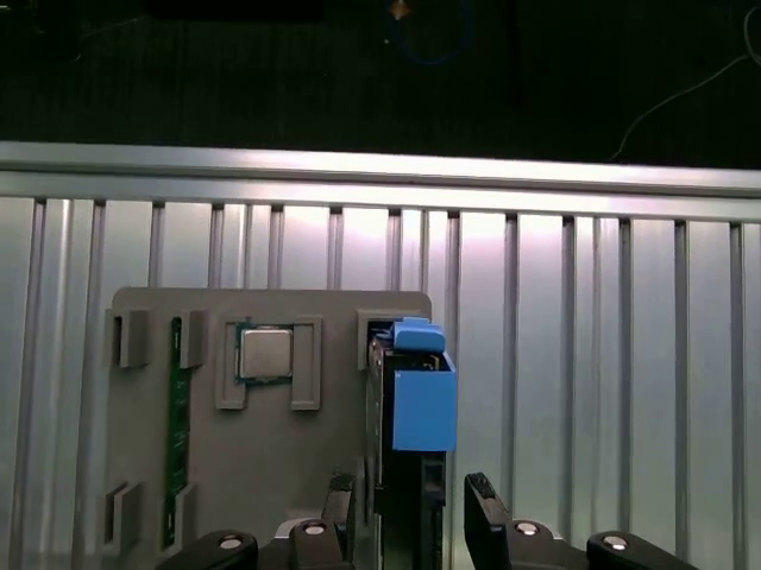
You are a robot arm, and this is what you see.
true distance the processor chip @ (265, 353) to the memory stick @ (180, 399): 58 mm
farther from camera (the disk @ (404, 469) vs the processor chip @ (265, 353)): the processor chip
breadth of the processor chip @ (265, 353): 30 mm
